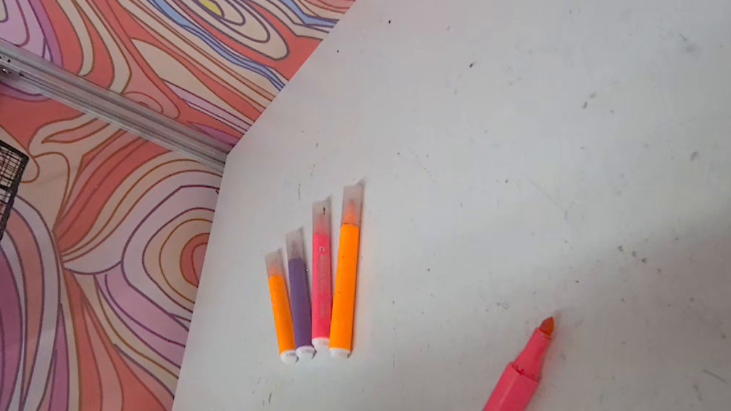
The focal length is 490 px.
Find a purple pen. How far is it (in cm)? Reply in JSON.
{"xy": [299, 301], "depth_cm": 42.6}
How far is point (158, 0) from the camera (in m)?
0.65
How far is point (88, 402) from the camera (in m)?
0.68
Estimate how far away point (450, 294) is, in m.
0.29
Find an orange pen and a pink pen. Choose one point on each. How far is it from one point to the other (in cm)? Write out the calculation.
Orange pen: at (343, 301), depth ~ 36.5 cm
Pink pen: at (324, 206), depth ~ 45.0 cm
Difference in the image plane ~ 7.1 cm
Depth difference = 45.0 - 36.5 = 8.5 cm
Total distance = sqrt(difference in the image plane**2 + depth difference**2) = sqrt(7.1**2 + 8.5**2) = 11.1 cm
